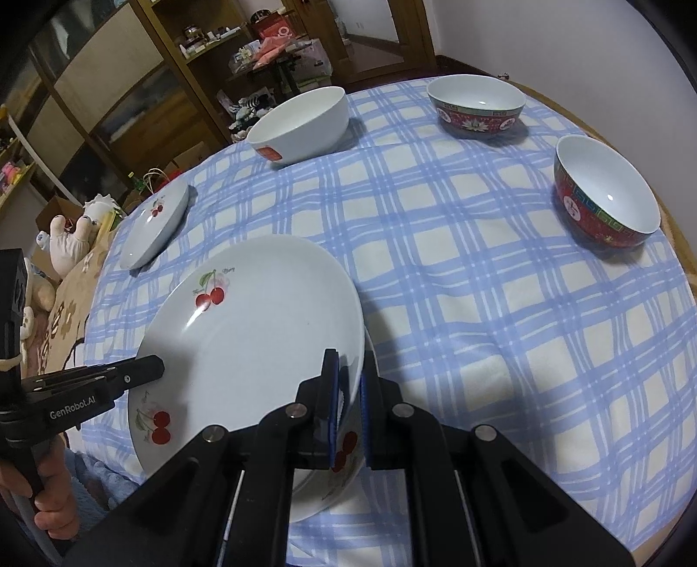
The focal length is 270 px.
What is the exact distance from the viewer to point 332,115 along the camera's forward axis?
0.819 ft

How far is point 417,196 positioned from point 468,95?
0.622ft

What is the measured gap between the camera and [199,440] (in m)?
0.061

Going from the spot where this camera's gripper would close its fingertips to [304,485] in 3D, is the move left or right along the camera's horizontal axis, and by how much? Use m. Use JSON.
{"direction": "left", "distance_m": 0.022}

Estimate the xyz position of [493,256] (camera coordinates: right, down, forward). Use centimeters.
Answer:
(10.5, -2.4, 17.3)

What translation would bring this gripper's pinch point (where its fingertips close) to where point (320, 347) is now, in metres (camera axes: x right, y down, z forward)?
(-0.016, -0.005, 0.015)

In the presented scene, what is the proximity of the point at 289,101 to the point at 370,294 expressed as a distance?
318 millimetres

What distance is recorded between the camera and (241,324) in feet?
0.580

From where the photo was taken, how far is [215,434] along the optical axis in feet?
0.211

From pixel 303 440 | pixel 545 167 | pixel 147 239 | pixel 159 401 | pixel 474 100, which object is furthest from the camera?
pixel 147 239

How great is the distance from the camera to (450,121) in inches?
9.14

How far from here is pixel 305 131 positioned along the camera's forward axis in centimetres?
24.8

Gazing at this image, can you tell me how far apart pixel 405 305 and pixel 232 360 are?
4.85 inches

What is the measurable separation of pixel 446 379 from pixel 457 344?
0.023 metres

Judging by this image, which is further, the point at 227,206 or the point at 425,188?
the point at 227,206

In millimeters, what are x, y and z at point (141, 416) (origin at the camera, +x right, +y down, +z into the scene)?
(-158, 97, 143)

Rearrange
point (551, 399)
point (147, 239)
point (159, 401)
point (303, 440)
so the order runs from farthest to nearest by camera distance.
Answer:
point (147, 239) > point (159, 401) > point (551, 399) > point (303, 440)

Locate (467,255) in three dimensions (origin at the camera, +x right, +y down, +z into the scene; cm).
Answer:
(8.6, -2.4, 18.0)

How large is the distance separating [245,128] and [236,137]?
0.062 meters

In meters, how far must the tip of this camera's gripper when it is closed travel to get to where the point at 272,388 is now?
0.054

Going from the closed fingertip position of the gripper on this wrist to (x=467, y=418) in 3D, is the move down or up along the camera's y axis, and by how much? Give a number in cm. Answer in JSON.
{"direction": "down", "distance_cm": 3.7}

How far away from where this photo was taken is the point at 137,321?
0.893ft

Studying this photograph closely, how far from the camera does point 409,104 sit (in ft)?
1.003

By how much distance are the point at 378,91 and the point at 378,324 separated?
394mm

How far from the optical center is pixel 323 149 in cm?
28.1

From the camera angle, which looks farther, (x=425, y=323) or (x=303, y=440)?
(x=425, y=323)

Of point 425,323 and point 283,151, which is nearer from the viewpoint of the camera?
point 425,323
